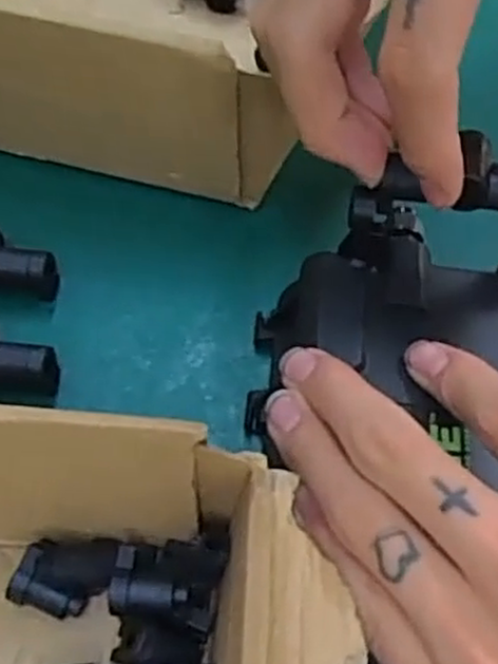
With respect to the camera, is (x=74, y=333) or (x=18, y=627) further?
(x=74, y=333)

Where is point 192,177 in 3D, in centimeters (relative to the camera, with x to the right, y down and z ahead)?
(-2.0, -5.6, 29.6)

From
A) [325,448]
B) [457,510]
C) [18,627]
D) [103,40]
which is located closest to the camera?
[457,510]

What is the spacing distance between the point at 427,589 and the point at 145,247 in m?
0.17

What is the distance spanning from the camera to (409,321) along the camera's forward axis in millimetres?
244

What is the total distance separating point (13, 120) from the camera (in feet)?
0.98

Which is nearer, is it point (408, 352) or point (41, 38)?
point (408, 352)

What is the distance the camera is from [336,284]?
0.816 feet

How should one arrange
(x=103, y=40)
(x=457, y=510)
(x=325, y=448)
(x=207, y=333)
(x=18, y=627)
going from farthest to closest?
(x=207, y=333)
(x=103, y=40)
(x=18, y=627)
(x=325, y=448)
(x=457, y=510)

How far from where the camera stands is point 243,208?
0.993ft

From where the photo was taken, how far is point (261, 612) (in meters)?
0.17

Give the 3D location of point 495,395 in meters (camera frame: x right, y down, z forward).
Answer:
(0.063, 0.016, 0.199)

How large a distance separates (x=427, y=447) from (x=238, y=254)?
136 mm

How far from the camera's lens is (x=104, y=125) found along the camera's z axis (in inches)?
11.18

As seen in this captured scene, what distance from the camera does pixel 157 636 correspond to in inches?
8.22

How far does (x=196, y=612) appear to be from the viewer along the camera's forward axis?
21.4 cm

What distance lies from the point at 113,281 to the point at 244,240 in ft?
0.16

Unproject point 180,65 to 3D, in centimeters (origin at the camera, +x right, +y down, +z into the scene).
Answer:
(-2.0, -8.1, 24.9)

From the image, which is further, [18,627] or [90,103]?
[90,103]

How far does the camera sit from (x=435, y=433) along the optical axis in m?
0.22

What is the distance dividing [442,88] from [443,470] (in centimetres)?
8.7

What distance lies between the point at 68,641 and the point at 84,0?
270 millimetres

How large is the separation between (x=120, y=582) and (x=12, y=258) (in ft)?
0.39
